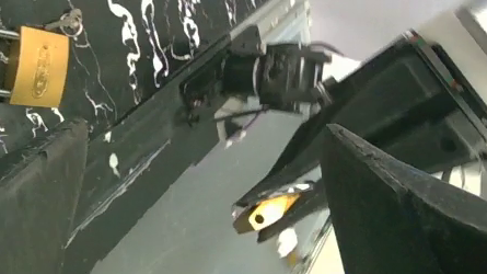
<question>For the padlock near 37,59, what's the left/right correction for the gripper? I need it in centimeters. Format: JSON Count left as positive.</question>
<answer>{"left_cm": 14.4}</answer>
<question>the depth at the padlock near 37,59? I need it in centimeters. Format: JSON</question>
<answer>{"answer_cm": 40.5}</answer>
